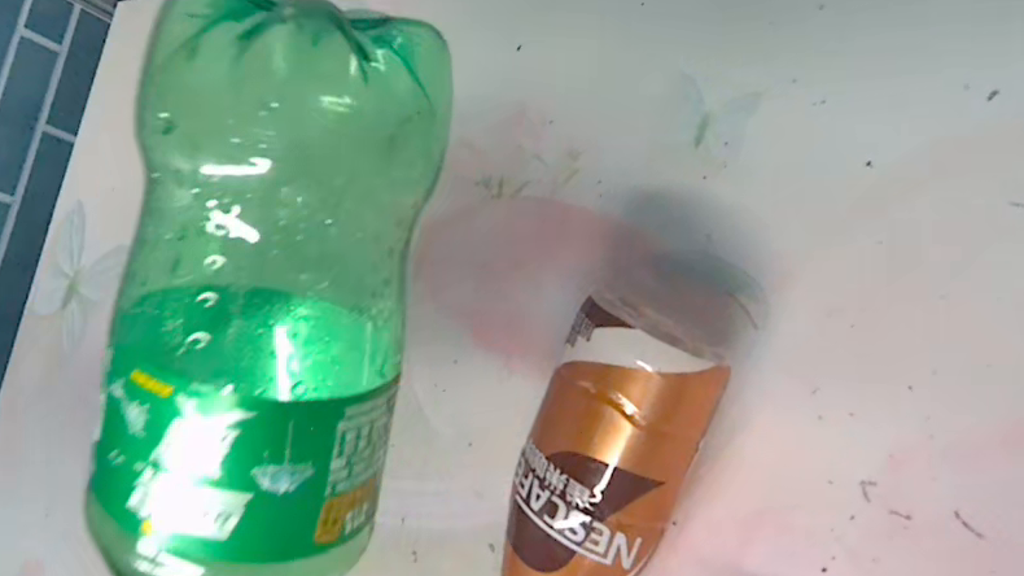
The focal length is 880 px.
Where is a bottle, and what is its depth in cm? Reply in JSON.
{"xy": [289, 96], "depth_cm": 17.1}
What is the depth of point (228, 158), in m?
0.171
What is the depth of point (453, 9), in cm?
49.4
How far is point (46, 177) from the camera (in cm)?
73.8
